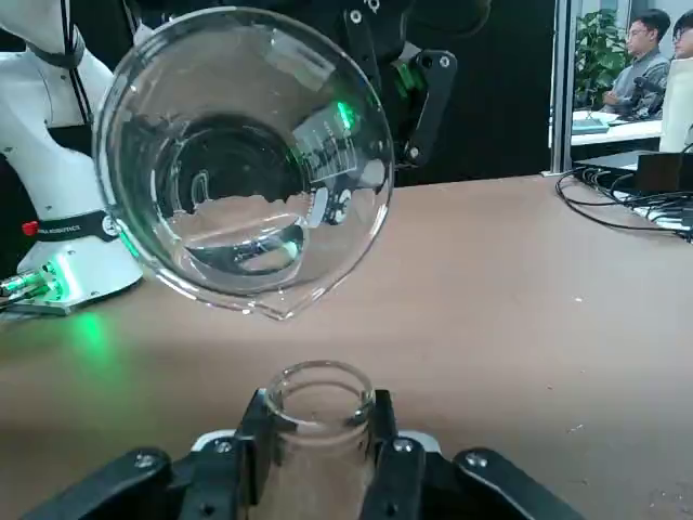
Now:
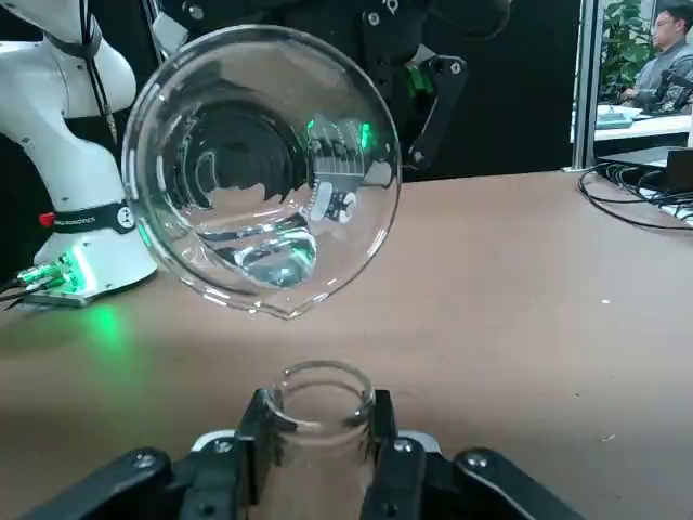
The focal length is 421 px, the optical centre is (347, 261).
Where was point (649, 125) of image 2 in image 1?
[624, 130]
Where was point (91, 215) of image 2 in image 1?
[76, 223]
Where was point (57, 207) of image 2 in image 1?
[41, 216]
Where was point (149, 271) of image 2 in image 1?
[135, 278]
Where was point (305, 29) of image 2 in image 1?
moved
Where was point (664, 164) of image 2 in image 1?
[635, 167]
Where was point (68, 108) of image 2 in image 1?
[52, 118]
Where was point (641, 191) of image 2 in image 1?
[615, 193]
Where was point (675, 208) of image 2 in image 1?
[646, 210]
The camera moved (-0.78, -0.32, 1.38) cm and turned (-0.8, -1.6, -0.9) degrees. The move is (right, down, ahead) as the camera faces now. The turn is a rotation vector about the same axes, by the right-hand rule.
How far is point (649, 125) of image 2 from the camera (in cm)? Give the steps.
In image 1: (624, 130)
Lens distortion: small
Without the rotation = (624, 130) rotated by (0.8, 1.6, 0.9) degrees = (645, 126)
Shift in x = 645 - 649 = -4 px, too small to triangulate
Depth ≈ 173.1 cm
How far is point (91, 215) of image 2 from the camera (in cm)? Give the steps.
In image 1: (76, 223)
Lens distortion: small
Without the rotation = (76, 223) rotated by (0.8, 1.6, 0.9) degrees = (93, 214)
Shift in x = 93 - 91 = 2 px, too small to triangulate
Depth ≈ 67.4 cm
